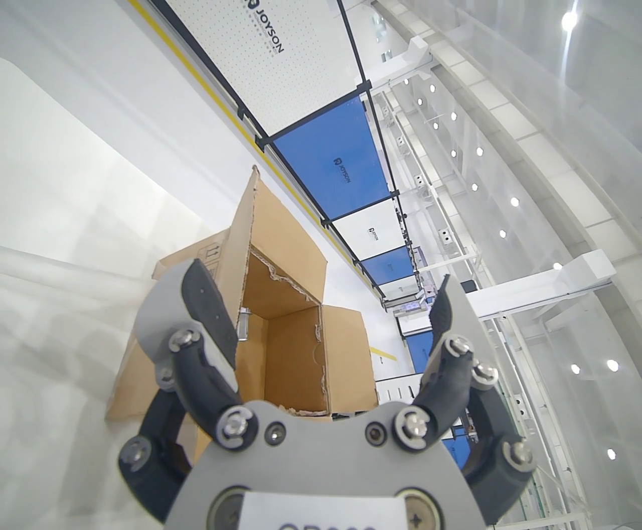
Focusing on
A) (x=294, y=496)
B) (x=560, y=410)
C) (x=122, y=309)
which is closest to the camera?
(x=294, y=496)

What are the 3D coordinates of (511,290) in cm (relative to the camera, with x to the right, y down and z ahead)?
(380.8, 52.0, 476.2)

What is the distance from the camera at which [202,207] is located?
4.369ft

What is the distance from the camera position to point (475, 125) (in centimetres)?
513.2

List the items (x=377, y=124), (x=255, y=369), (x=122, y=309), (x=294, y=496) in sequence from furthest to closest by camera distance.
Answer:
(x=377, y=124), (x=255, y=369), (x=122, y=309), (x=294, y=496)

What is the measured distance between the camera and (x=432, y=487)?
48mm

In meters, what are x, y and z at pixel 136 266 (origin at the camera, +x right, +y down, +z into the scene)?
(-0.298, 0.002, 0.366)

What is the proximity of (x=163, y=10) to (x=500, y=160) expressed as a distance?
19.547 ft

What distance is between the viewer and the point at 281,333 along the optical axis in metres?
0.585

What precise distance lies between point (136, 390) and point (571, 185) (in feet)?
19.900

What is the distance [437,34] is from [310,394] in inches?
301.67

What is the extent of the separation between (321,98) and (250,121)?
651 mm

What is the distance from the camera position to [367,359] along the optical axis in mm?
564

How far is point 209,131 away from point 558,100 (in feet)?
17.649

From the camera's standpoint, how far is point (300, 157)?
7.803 feet

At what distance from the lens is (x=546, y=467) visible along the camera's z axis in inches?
187.33

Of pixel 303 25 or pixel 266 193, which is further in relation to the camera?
pixel 303 25

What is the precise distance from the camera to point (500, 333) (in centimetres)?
576.1

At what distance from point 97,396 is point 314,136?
238.7 centimetres

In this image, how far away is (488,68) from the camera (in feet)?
15.005

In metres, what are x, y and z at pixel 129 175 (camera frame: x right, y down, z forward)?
(-0.339, -0.155, 0.398)

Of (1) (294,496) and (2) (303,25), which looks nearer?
(1) (294,496)

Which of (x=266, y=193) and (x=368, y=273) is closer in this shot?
(x=266, y=193)
